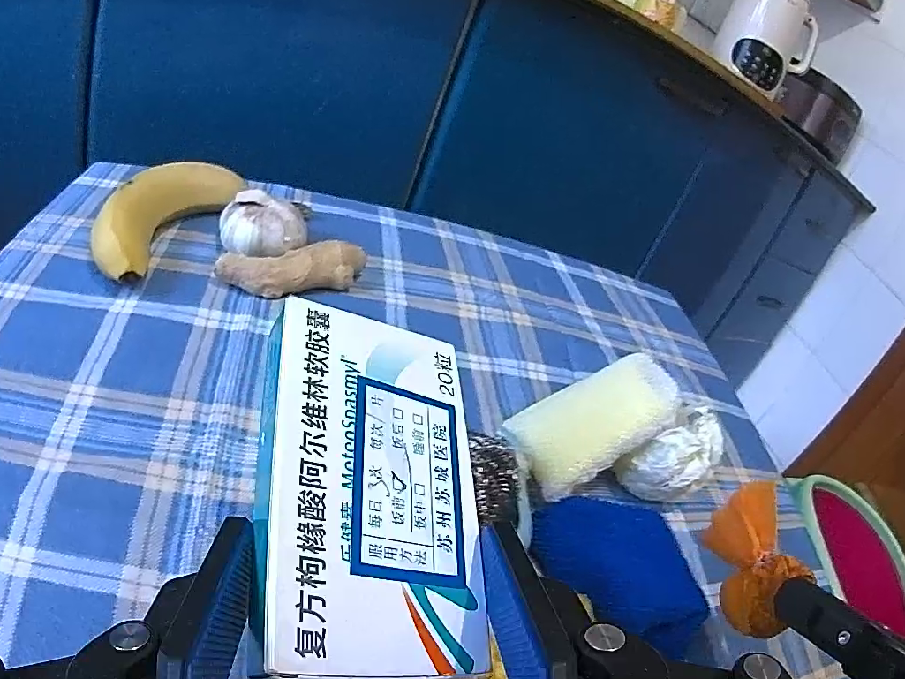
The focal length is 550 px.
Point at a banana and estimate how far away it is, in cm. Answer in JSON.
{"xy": [172, 191], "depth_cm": 31.9}
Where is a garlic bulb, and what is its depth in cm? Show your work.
Position in the image: (255, 222)
Opposite edges: (219, 222), (305, 222)
Span in the image = 305 - 219 = 86 px
Actual span ≈ 5.2 cm
Distance = focal length * actual span / span in the image = 550 * 5.2 / 86 = 33.3 cm
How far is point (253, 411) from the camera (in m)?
0.240
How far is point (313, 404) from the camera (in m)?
0.118
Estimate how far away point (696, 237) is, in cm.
83.0
